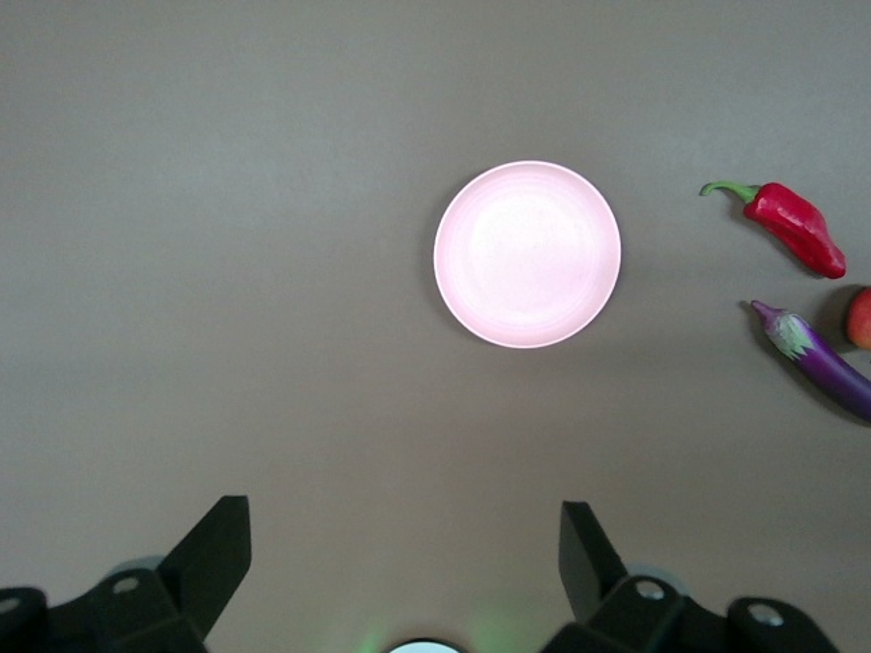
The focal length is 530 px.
Placing a thin print of this photo face up on a lightbox and looking down, which side would the purple eggplant appear on: right or left? Right
To push the purple eggplant off the nearer of the photo's left and right edges, which side of it do I poke, left or right? Left
In a coordinate system for this image where y increases upward, would the red chili pepper at x=772, y=204 get a higher y value than the purple eggplant? Yes
Taking x to grow rightward, would the offset dx = x_centre - x_object for the red chili pepper at x=772, y=204 be negative or positive? Negative
